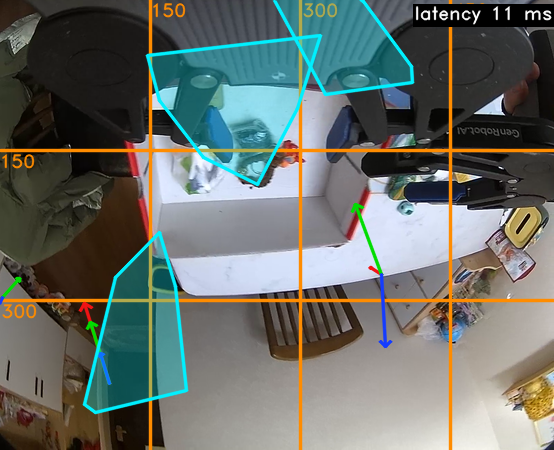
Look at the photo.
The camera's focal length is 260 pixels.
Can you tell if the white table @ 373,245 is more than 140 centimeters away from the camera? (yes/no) No
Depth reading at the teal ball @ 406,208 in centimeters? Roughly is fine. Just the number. 50
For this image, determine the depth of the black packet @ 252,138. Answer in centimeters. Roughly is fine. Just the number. 32
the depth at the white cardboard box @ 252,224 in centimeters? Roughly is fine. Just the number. 38
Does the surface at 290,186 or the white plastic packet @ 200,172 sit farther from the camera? surface at 290,186
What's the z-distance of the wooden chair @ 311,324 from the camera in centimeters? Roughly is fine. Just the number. 120
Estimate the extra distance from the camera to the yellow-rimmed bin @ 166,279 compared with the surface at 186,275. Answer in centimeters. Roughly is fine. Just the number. 77
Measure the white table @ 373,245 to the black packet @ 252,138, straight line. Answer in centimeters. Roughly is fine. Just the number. 41
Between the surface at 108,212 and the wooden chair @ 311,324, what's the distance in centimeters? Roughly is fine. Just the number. 122
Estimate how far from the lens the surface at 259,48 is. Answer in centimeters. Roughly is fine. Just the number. 5
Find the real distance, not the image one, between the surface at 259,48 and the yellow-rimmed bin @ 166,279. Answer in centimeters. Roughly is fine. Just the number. 142
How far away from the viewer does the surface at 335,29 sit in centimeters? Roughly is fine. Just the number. 4
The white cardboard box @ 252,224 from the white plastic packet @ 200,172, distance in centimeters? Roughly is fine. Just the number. 12
